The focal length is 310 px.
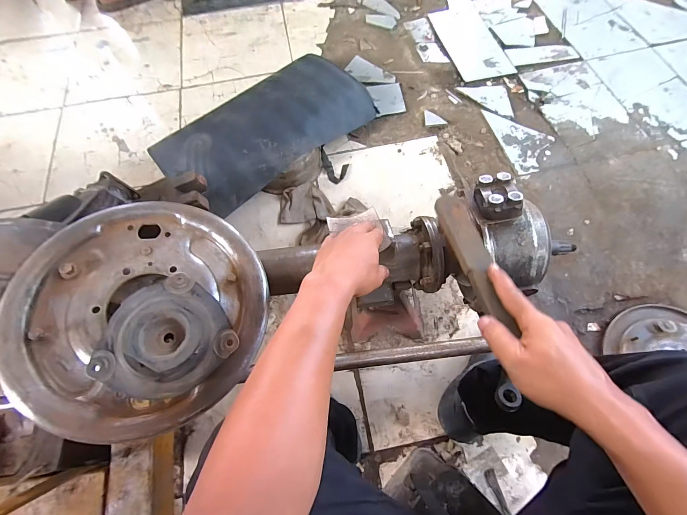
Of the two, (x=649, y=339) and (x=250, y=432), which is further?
(x=649, y=339)

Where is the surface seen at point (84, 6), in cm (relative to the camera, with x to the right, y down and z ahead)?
(-90.4, -87.7, 109.2)

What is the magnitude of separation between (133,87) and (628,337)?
5.075 ft

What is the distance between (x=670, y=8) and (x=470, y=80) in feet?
2.533

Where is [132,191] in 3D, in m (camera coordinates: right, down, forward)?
(-0.438, -0.137, 0.648)

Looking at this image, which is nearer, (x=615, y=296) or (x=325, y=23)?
(x=615, y=296)

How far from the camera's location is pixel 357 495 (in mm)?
297

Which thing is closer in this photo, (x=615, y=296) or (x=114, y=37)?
(x=615, y=296)

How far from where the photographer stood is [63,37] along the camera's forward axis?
3.439 feet

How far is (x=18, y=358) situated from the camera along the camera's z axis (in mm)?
345

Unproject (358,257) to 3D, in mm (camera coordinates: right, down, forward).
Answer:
(17, 0, 352)

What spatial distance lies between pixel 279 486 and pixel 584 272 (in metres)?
0.864

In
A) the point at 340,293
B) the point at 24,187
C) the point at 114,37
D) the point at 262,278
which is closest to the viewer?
the point at 340,293

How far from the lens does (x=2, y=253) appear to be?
385 millimetres

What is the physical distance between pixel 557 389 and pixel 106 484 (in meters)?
0.667

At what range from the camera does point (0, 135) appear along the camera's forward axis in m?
0.911

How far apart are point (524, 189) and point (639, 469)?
0.777 meters

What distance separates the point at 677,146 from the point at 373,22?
103.0 centimetres

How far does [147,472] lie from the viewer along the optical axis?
0.514 metres

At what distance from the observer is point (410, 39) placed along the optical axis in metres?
1.109

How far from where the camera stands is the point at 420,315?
2.533ft

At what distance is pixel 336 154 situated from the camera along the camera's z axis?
95.5cm

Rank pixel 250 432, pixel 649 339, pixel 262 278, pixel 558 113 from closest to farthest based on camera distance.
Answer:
pixel 250 432 → pixel 262 278 → pixel 649 339 → pixel 558 113
